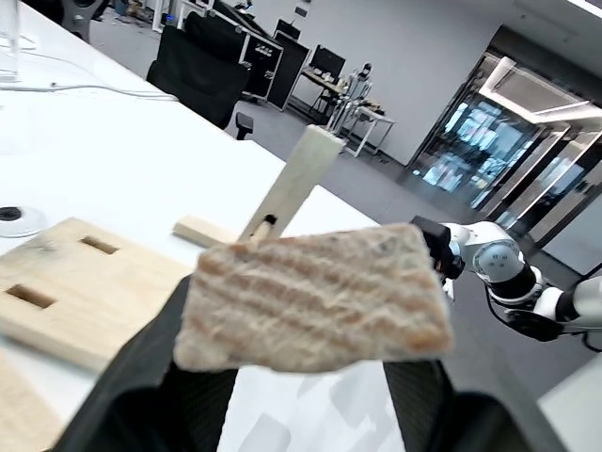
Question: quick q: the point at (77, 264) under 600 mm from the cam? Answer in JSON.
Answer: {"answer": true}

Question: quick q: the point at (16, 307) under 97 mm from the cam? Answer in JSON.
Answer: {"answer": false}

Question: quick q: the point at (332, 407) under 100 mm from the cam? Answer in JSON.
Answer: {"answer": false}

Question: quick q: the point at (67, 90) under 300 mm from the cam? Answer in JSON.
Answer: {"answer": false}

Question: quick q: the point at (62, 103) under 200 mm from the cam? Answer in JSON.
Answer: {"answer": false}

